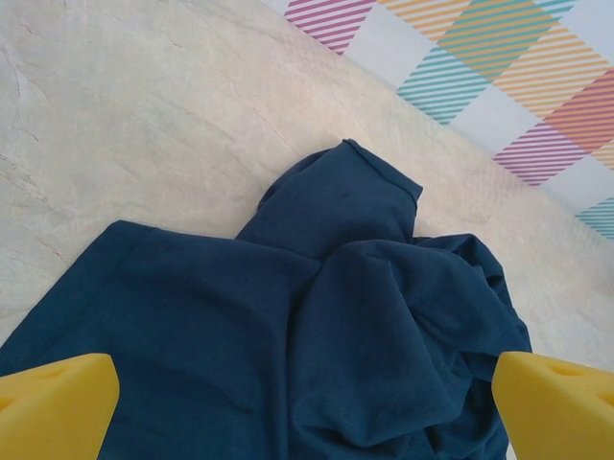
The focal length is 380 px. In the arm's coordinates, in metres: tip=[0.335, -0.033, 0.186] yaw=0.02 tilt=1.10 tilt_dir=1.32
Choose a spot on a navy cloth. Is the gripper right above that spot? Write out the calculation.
Navy cloth: at (322, 334)
Going straight down, the gripper lands at: (175, 429)
Error right in the picture ≈ 0.076 m
Error up in the picture ≈ 0.053 m
Picture right, in the arm's axes = (cos(yaw), sin(yaw)) = (cos(0.02), sin(0.02)) = (1.000, 0.020)
Picture up, in the arm's axes = (-sin(yaw), cos(yaw)) = (-0.020, 1.000)
Move = error right · picture right + error up · picture up = 0.076 · (1.000, 0.020) + 0.053 · (-0.020, 1.000) = (0.075, 0.055) m
Goal = tip + move = (0.335, -0.033) + (0.075, 0.055) = (0.410, 0.022) m
Length of the move = √(0.075² + 0.055²) = 0.093 m
Lined up (within 0.02 m)? 0.093 ≥ 0.02, so no
